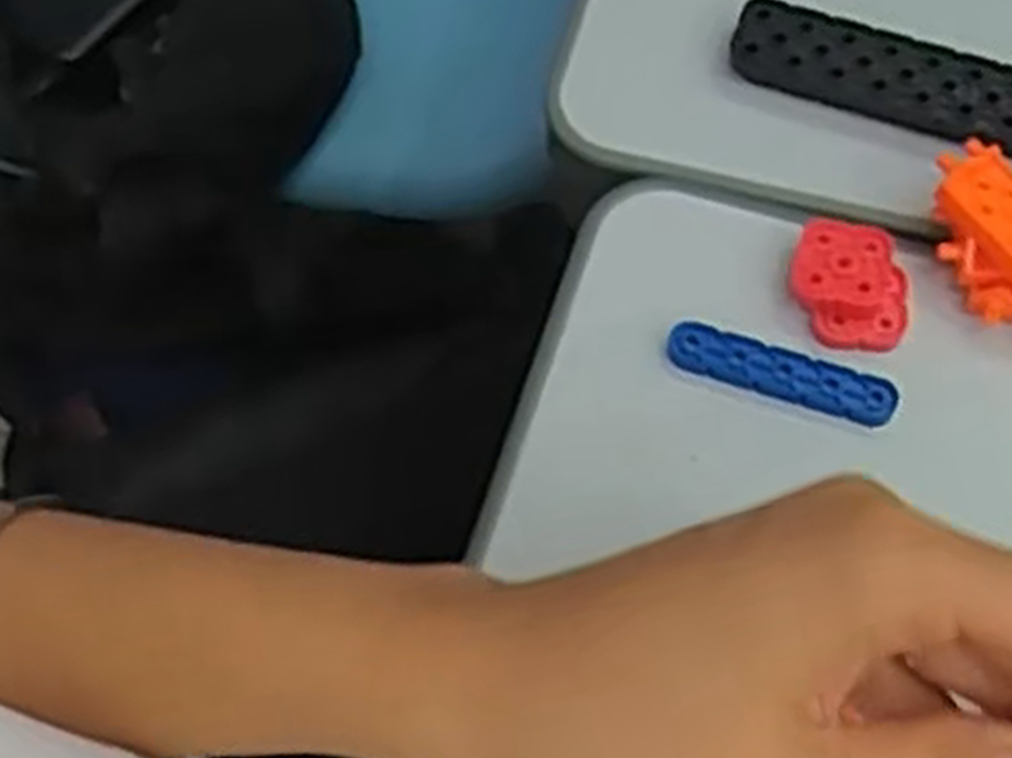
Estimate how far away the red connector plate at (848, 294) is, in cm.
38.1
